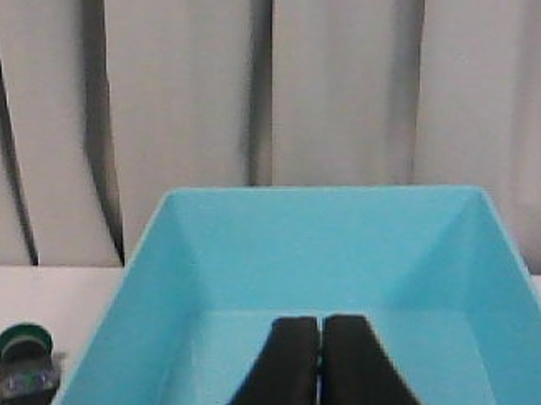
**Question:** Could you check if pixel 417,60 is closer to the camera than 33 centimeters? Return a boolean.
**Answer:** False

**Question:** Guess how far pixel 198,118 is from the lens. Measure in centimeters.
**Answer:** 65.4 centimeters

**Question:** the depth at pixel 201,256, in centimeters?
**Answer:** 61.8 centimeters

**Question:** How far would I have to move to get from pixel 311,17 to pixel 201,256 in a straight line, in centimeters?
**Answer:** 19.6 centimeters

